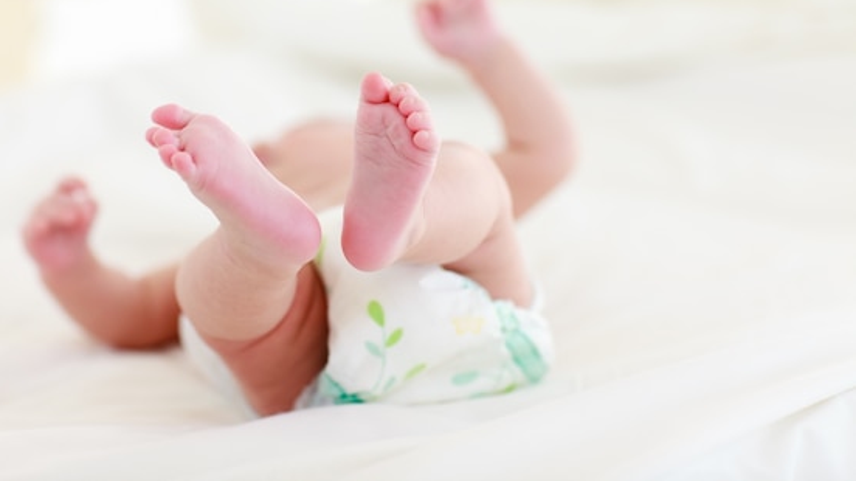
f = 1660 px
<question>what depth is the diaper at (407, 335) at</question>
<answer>approximately 77.3 cm</answer>
